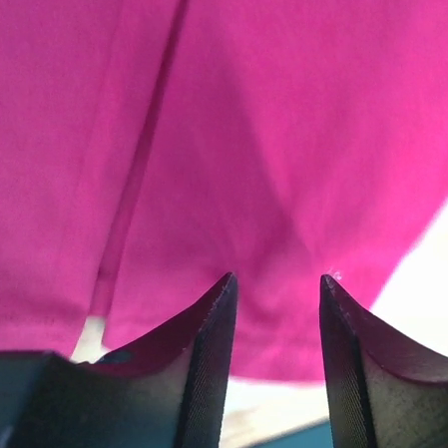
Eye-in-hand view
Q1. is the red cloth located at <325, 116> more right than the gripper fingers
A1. Yes.

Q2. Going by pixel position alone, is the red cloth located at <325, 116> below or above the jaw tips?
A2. Above.

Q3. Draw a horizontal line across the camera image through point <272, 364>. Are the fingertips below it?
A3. No.

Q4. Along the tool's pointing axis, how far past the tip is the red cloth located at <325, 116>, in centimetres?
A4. 2.7 centimetres.

